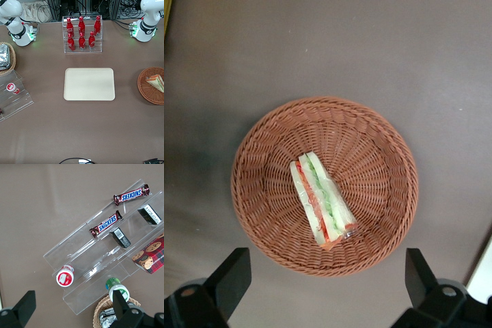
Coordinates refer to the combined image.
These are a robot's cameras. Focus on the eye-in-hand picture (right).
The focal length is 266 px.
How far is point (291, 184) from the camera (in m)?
0.45
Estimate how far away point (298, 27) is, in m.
0.41
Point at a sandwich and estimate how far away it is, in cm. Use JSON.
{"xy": [320, 202], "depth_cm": 37.2}
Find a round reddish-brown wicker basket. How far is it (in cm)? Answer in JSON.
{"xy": [266, 143], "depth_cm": 42.3}
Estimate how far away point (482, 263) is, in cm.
48.4
